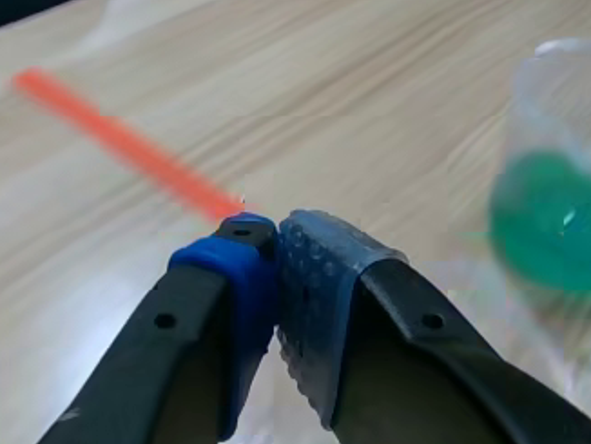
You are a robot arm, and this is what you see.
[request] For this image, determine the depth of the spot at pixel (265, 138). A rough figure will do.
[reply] 0.42 m.
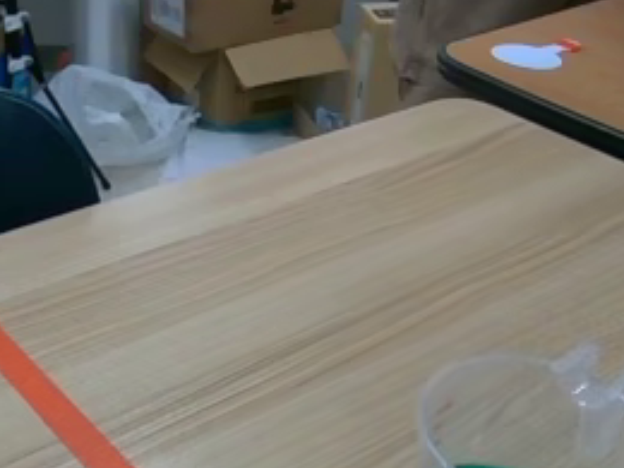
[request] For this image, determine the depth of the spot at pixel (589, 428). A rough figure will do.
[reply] 0.41 m.
